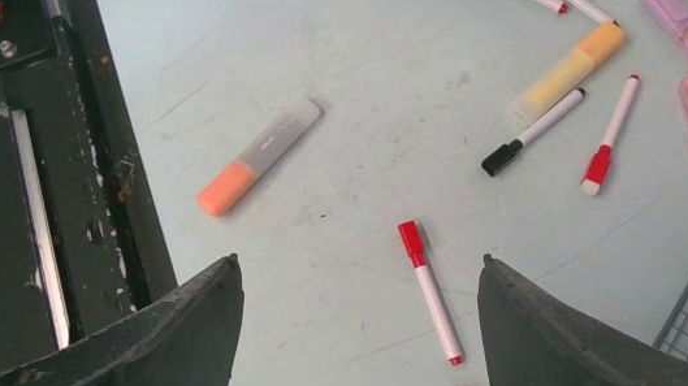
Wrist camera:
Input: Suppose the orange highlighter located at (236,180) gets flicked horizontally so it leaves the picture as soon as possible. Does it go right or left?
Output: Left
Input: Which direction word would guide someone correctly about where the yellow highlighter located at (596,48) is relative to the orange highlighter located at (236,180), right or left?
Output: Right
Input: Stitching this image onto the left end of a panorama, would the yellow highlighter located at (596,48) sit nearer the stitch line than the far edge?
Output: Yes
